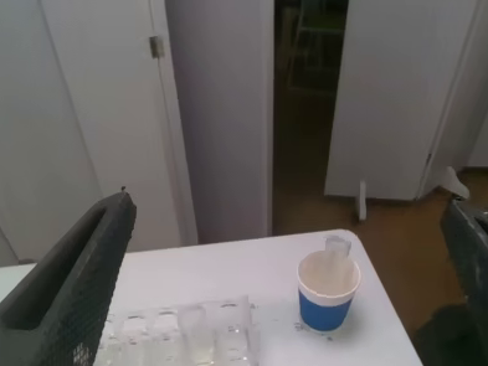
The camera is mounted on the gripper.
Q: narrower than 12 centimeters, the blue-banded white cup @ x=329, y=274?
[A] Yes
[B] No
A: [A]
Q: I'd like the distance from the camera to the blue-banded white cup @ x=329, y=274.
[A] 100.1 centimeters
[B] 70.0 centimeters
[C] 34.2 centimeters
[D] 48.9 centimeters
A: [D]
